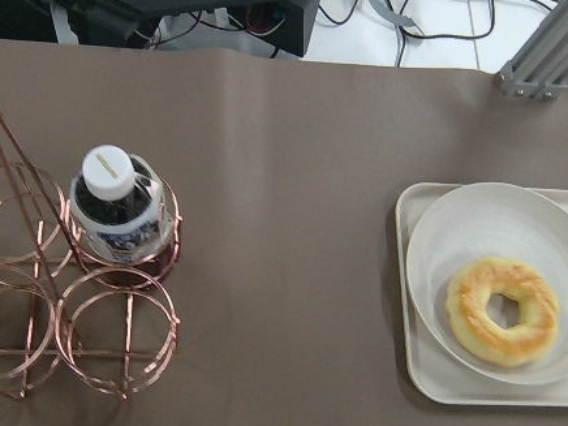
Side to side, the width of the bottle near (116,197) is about 6cm.
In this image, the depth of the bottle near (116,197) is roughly 37cm.
